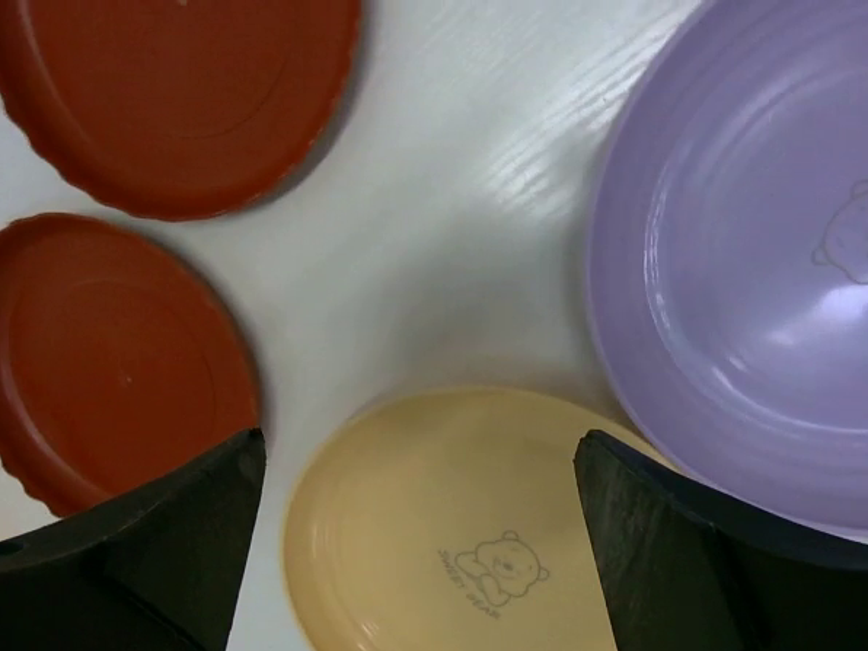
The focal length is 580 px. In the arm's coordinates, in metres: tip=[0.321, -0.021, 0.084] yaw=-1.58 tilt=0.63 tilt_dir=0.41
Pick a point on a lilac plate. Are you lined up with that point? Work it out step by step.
Lilac plate: at (737, 251)
Spot straight below the gripper: (487, 344)
Offset right in the picture ≈ 0.090 m
Offset up in the picture ≈ 0.041 m
Picture right, in the arm's axes = (cos(yaw), sin(yaw)) = (cos(-1.58), sin(-1.58)) = (-0.009, -1.000)
Picture up, in the arm's axes = (-sin(yaw), cos(yaw)) = (1.000, -0.009)
Move = offset right · picture right + offset up · picture up = 0.090 · (-0.009, -1.000) + 0.041 · (1.000, -0.009) = (0.040, -0.090) m
Goal = tip + move = (0.321, -0.021) + (0.040, -0.090) = (0.361, -0.111) m
Length of the move = √(0.040² + (-0.090)²) = 0.098 m
Lined up (within 0.02 m)? 0.098 ≥ 0.02, so no
